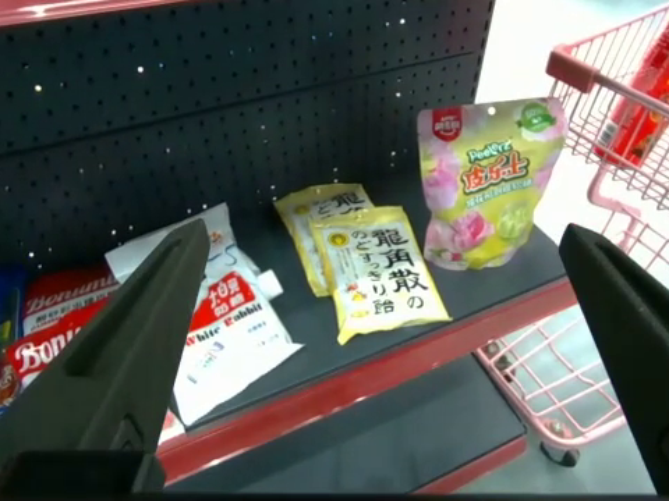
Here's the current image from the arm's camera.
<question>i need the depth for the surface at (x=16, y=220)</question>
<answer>Approximately 54.6 cm</answer>
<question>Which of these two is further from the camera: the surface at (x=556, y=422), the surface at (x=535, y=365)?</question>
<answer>The surface at (x=535, y=365)</answer>
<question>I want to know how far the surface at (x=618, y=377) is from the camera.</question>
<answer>Approximately 10.0 cm</answer>
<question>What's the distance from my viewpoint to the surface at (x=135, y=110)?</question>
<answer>Approximately 52.3 cm</answer>
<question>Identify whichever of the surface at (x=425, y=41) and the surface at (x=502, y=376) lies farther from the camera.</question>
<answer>The surface at (x=502, y=376)</answer>
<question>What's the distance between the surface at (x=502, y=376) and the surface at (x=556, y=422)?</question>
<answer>Approximately 12.6 cm</answer>
